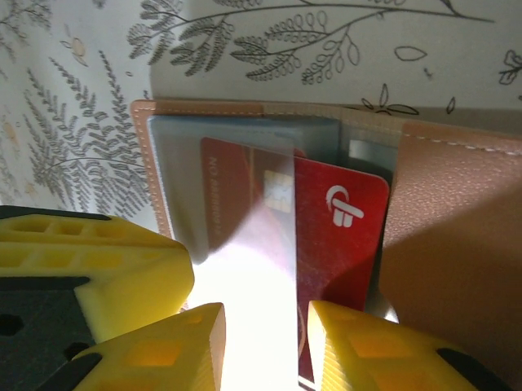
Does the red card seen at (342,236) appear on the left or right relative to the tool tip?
For the red card seen at (342,236), it's right.
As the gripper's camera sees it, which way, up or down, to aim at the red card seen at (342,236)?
Up, in the image.
